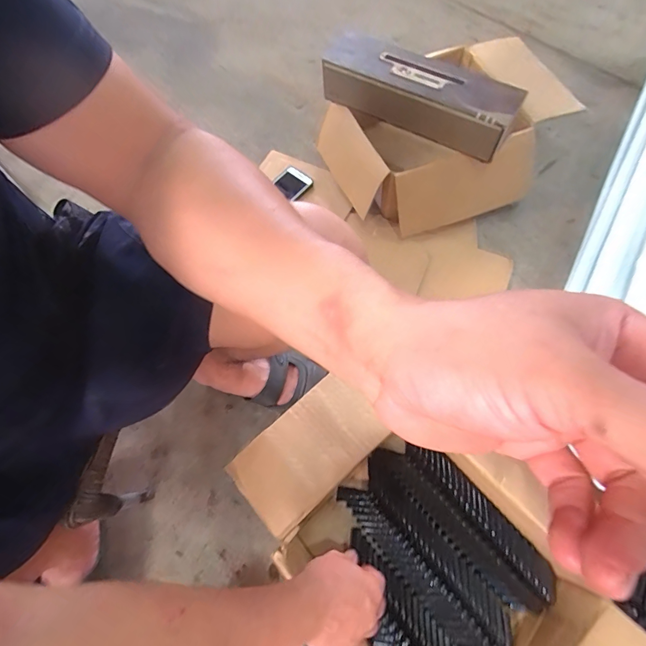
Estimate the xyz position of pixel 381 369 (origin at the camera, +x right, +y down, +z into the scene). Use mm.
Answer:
(24, 19, 154)

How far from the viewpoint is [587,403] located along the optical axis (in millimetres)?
108

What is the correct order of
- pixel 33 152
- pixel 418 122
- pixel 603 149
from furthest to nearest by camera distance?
pixel 603 149 → pixel 418 122 → pixel 33 152

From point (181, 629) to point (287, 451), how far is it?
0.919 ft

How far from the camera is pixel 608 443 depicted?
110 mm

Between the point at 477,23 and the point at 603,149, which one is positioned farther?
the point at 477,23

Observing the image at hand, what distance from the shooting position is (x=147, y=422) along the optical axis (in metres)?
0.714

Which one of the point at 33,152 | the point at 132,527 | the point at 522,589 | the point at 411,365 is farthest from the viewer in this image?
the point at 132,527

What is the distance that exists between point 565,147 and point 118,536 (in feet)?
4.134

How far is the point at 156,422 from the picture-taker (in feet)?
2.351

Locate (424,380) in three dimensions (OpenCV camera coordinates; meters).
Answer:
(0.037, 0.021, 0.138)

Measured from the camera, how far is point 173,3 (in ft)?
4.899

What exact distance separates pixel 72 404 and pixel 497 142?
2.544 feet

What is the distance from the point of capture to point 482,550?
572 mm

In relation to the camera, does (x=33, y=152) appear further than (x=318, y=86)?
No

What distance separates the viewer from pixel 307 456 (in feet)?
1.767

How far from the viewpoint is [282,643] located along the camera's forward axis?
335 millimetres

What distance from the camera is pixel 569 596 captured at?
51.5 centimetres

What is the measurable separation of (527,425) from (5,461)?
49.8 cm

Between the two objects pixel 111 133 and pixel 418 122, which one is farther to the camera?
pixel 418 122

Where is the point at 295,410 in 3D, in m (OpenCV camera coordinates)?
(-0.043, 0.135, 0.583)

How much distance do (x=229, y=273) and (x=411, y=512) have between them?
528 mm

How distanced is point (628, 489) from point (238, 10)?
1.762 meters
